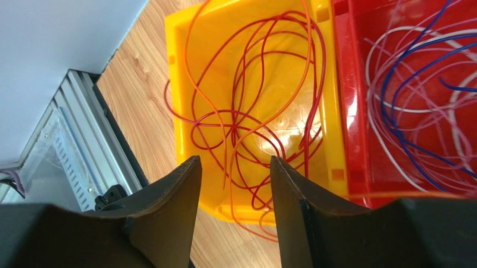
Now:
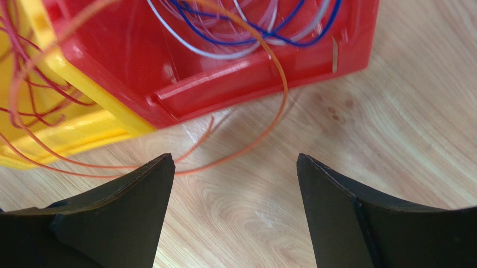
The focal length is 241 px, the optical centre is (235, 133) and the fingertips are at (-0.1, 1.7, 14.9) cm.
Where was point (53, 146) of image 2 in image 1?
[263, 218]
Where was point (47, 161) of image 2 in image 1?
[243, 222]
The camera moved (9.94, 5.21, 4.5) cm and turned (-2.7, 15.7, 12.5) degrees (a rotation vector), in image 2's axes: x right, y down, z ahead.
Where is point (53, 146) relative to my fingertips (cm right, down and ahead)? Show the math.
In image 1: (263, 218)
Lens distortion: small
With the camera's turn undone = (263, 218) rotated by (2.7, -15.7, -12.5) degrees = (213, 204)
Parallax in x = 213 − 53 = 160 px
Pixels from centre = 213 − 235 = -22 px
Depth = (focal length × move right − pixels from centre × move ahead) ÷ parallax = (241 × 9.94 − (-22) × 4.5) ÷ 160 = (2395.54 − (-99)) ÷ 160 = 2494.54 ÷ 160 = 15.6 cm
Right of the camera = (x − centre x) × depth ÷ focal length = (53 − 235) × 15.6 ÷ 241 = -11.8 cm
Down from the camera = (y − centre y) × depth ÷ focal length = (146 − 133) × 15.6 ÷ 241 = 0.8 cm
From the fingertips = (right, down, depth) − fingertips = (-11.8, 0.8, 15.6) − (-0.1, 1.7, 14.9) = (-11.7, -0.9, 0.7) cm
Between the fingers? no
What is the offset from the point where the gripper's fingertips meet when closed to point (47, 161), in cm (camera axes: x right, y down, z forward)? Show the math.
In image 1: (243, 222)
Lens distortion: small
With the camera's turn undone = (243, 222) rotated by (2.7, -15.7, -12.5) degrees = (195, 214)
Parallax in x = 195 − 47 = 148 px
Pixels from centre = 195 − 235 = -40 px
Depth = (focal length × move right − pixels from centre × move ahead) ÷ parallax = (241 × 9.94 − (-40) × 4.5) ÷ 148 = (2395.54 − (-180)) ÷ 148 = 2575.54 ÷ 148 = 17.4 cm
Right of the camera ≈ -13.8 cm
Down from the camera ≈ 2.1 cm
From the fingertips = (right, down, depth) − fingertips = (-13.8, 2.1, 17.4) − (-0.1, 1.7, 14.9) = (-13.7, 0.4, 2.5) cm
Between the fingers? no
